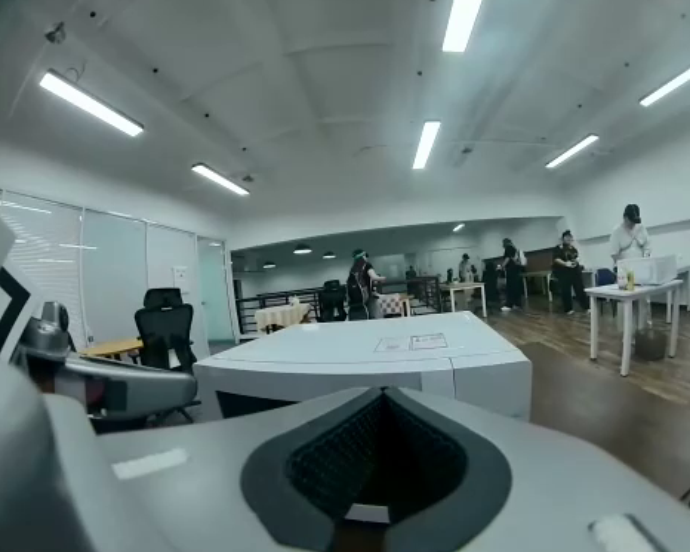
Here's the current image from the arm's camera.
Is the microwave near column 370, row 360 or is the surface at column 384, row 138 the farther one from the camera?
The surface at column 384, row 138

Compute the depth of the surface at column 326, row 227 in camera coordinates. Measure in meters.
4.89 m

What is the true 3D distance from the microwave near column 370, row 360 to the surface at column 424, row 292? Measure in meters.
5.23 m

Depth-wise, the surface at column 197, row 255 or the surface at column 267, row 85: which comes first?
The surface at column 267, row 85

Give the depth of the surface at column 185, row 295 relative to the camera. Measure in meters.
4.15 m

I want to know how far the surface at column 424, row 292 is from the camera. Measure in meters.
5.14 m

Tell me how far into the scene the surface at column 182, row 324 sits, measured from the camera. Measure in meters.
2.10 m

